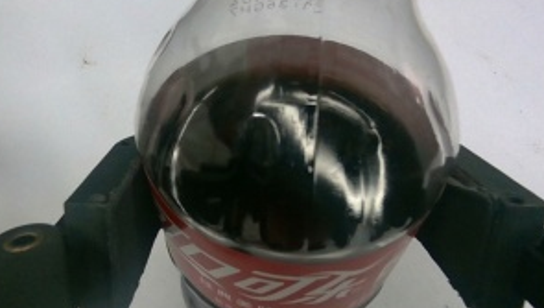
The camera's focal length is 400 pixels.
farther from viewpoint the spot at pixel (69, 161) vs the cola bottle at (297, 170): The spot at pixel (69, 161).
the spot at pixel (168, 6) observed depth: 304 millimeters.
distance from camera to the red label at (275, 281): 77 millimeters.
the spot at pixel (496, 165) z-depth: 225 millimeters.
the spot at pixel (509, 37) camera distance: 285 millimeters.
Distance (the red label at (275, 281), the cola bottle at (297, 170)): 23 millimeters.
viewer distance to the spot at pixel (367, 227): 73 millimeters.
